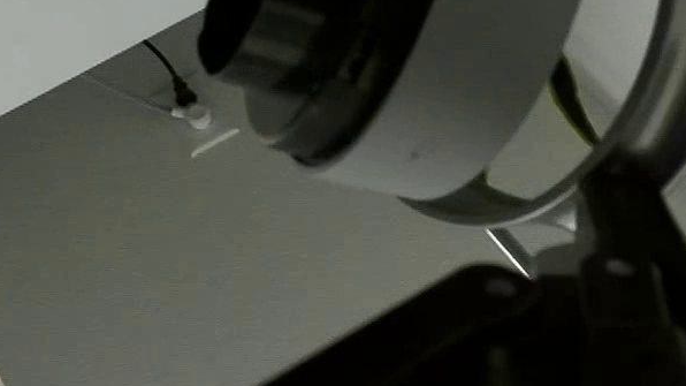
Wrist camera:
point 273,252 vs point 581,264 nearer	point 581,264
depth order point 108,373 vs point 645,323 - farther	point 108,373
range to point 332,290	41.4 inches
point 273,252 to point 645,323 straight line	38.5 inches
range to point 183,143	44.2 inches
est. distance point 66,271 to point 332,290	12.6 inches
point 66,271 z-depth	42.9 inches
